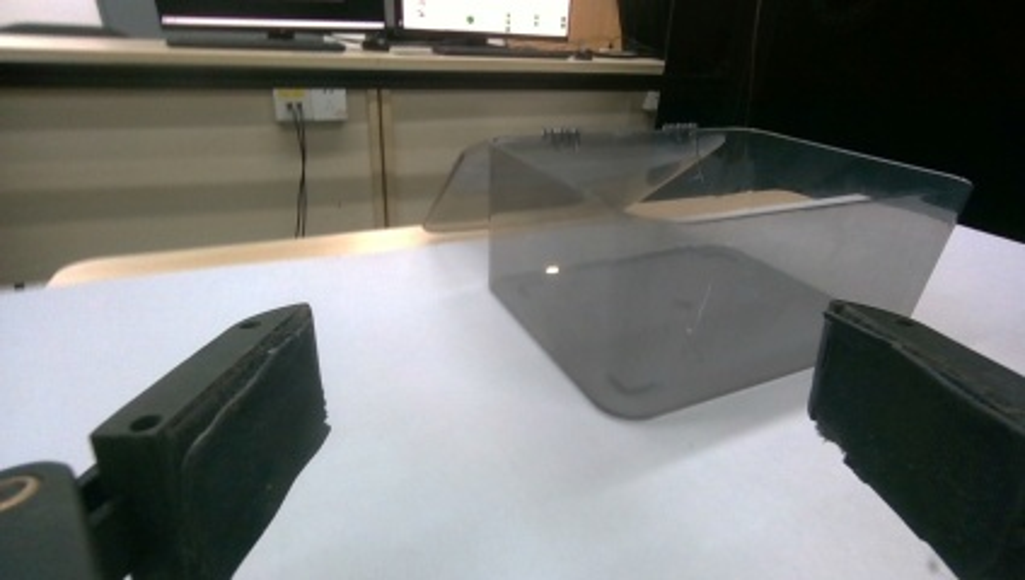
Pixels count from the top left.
Between the box at (711, 291) and the low cabinet at (182, 170), the one lying at greater depth is the low cabinet.
The breadth of the box at (711, 291) is about 0.257 m.
The estimated distance from the low cabinet at (182, 170) to the box at (711, 291) is 1.377 m.
